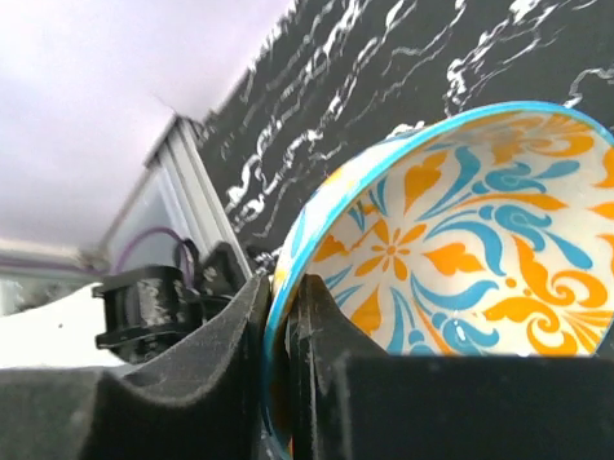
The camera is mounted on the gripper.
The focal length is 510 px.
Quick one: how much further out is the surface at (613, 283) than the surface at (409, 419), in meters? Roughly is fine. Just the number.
0.13
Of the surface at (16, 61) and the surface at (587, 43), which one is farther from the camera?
surface at (16, 61)
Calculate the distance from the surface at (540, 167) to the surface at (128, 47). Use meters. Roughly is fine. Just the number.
0.56
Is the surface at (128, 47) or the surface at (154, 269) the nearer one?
surface at (154, 269)
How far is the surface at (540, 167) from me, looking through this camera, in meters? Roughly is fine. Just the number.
0.16
